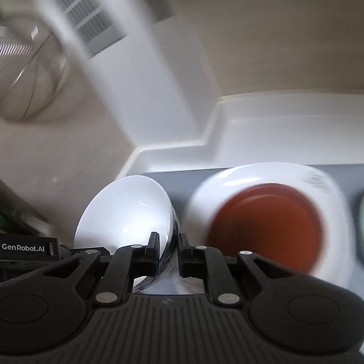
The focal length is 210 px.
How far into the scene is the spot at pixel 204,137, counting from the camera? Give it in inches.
14.0 inches.
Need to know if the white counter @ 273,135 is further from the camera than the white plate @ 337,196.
Yes.
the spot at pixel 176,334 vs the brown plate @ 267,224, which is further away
The brown plate @ 267,224.
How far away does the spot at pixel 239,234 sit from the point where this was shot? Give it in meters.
0.257 meters.
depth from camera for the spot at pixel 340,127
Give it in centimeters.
30.7 centimeters.
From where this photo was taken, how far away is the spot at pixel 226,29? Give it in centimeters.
30.2 centimeters.
